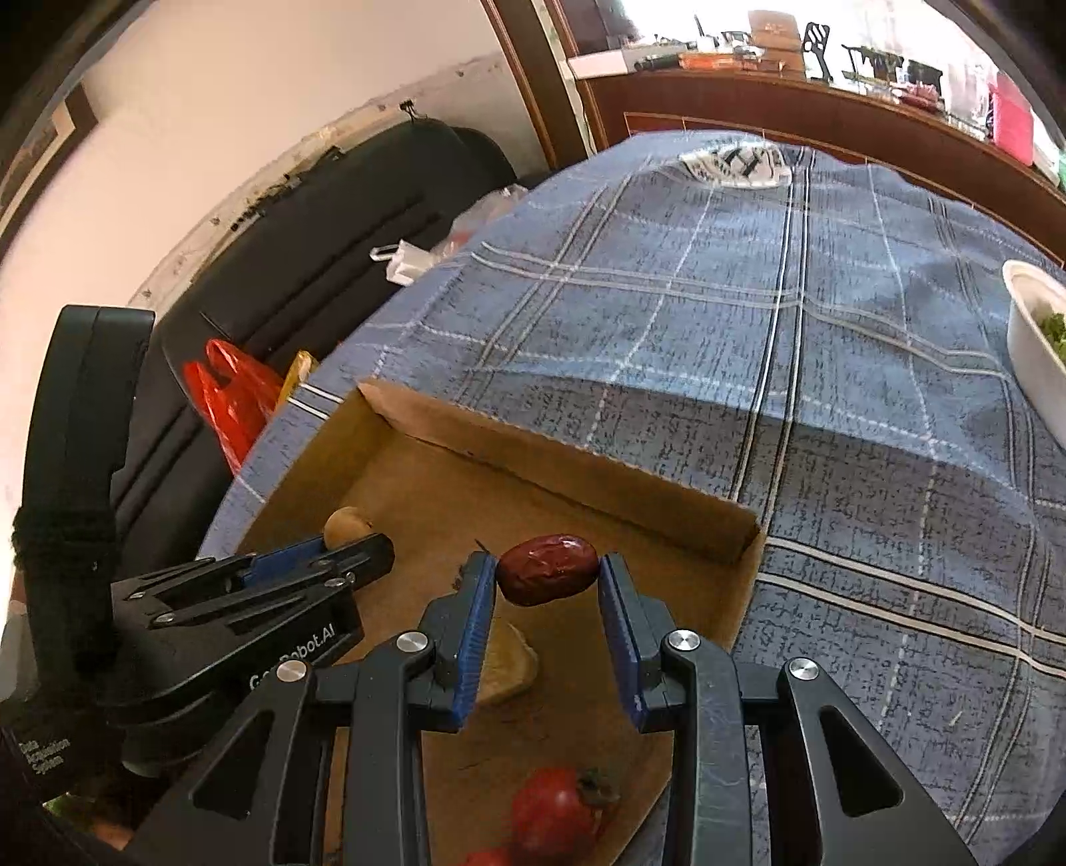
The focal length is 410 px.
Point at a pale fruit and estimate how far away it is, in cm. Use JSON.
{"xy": [510, 660], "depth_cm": 11.5}
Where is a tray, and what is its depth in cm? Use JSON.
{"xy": [553, 467], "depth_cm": 15.5}
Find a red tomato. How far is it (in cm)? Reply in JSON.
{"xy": [553, 810], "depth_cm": 8.4}
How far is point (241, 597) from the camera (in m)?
0.09
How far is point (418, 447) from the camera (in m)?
0.21
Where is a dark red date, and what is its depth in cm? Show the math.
Pixel: (548, 568)
Edge pixels: (538, 536), (557, 599)
Size in the image = √((557 − 538)² + (599 − 536)²) = 66 px
Actual size ≈ 1.9 cm
Depth = focal length × actual size / size in the image = 410 × 1.9 / 66 = 11.8 cm
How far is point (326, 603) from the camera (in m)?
0.09
